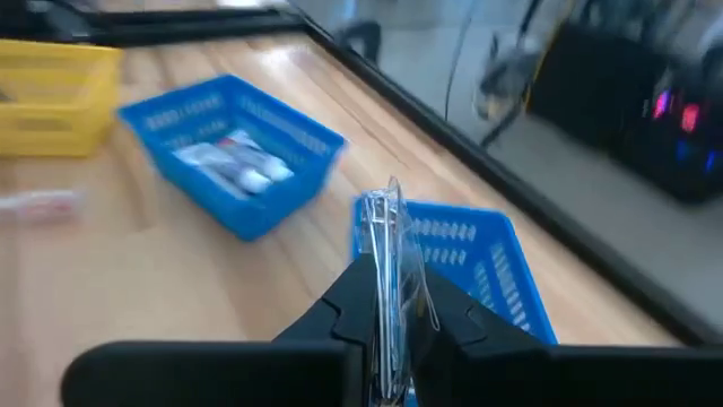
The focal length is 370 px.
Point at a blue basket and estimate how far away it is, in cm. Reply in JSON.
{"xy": [199, 112], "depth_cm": 34.3}
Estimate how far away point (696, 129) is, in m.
1.82
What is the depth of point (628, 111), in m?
1.91
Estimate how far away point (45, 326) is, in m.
0.22
